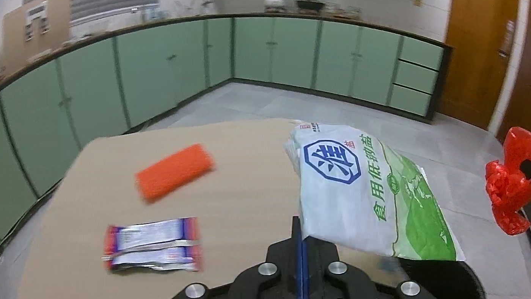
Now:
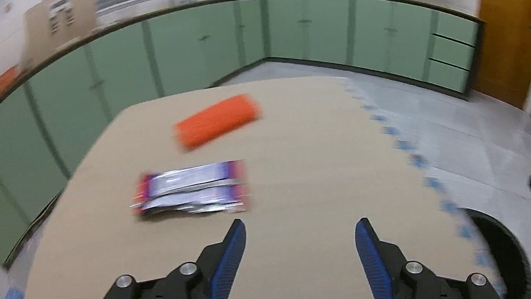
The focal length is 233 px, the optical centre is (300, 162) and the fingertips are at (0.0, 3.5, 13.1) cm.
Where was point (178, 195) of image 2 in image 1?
[142, 253]
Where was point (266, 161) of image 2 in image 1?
[219, 220]
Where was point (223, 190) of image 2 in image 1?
[181, 251]
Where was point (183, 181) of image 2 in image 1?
[146, 237]
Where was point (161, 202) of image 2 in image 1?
[128, 258]
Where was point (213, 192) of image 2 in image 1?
[172, 252]
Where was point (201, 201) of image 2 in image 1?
[163, 260]
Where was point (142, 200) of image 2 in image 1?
[111, 253]
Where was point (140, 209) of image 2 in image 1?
[110, 263]
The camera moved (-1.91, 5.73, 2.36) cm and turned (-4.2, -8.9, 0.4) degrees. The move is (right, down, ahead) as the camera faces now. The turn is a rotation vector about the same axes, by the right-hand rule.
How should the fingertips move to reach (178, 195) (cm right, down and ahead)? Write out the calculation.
Match in image 1: (142, 253)
Lens distortion: too large to triangulate
Depth: about 22.7 cm
Right of the camera: about -13.3 cm
Down from the camera: about 3.6 cm
From the fingertips = (right, down, depth) - fingertips = (-13.3, 3.6, 22.7) - (0.0, 3.5, 13.1) = (-13.3, 0.1, 9.6) cm
Would the fingertips close on that exact spot? no
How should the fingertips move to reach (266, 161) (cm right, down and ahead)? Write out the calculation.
Match in image 1: (219, 220)
Lens distortion: too large to triangulate
Depth: about 28.6 cm
Right of the camera = (x - centre x) * depth / focal length = (266 - 300) * 28.6 / 233 = -4.2 cm
Down from the camera = (y - centre y) * depth / focal length = (161 - 162) * 28.6 / 233 = -0.1 cm
From the fingertips = (right, down, depth) - fingertips = (-4.2, -0.1, 28.6) - (0.0, 3.5, 13.1) = (-4.2, -3.6, 15.5) cm
Would the fingertips close on that exact spot? no
